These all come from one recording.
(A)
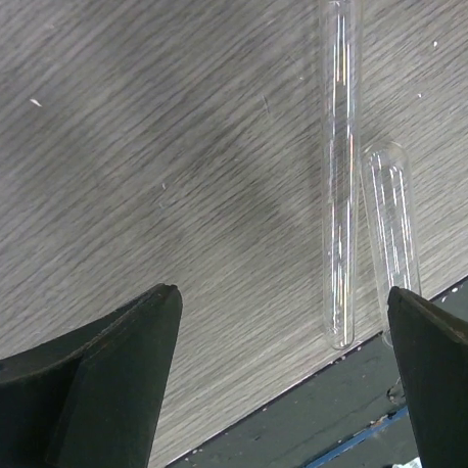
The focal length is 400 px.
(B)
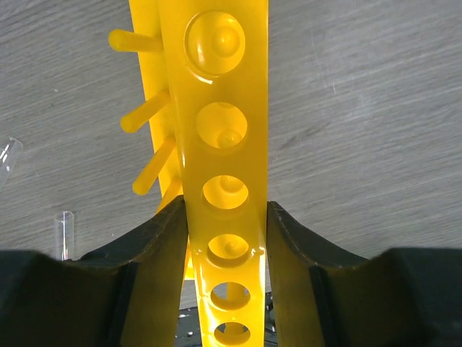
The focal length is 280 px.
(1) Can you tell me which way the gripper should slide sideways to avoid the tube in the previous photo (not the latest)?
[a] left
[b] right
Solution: a
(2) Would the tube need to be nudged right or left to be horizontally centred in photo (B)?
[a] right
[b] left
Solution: a
